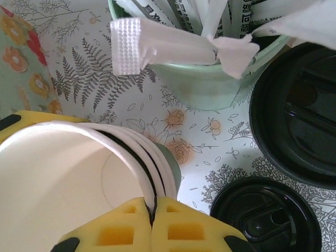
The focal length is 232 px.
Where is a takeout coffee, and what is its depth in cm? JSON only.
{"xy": [303, 115], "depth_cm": 12.6}
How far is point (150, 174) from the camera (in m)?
0.092
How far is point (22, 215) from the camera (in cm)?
12.3
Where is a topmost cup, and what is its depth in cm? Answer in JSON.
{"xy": [46, 193], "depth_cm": 13.3}
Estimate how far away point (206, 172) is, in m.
0.255
